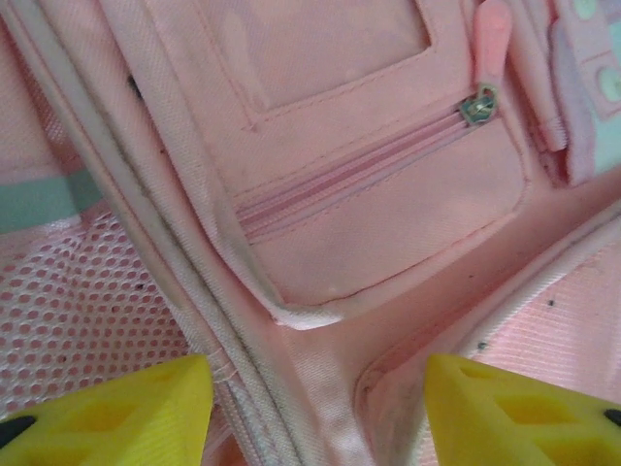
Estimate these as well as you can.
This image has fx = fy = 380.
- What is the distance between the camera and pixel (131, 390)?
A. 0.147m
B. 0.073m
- B
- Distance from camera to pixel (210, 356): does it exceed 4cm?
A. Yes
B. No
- A
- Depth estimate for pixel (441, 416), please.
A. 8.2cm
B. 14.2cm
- A
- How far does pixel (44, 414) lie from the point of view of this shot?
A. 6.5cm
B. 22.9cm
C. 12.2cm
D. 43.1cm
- A
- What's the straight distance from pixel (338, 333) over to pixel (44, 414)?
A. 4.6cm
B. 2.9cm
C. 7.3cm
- C
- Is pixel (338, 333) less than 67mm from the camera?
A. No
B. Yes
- A
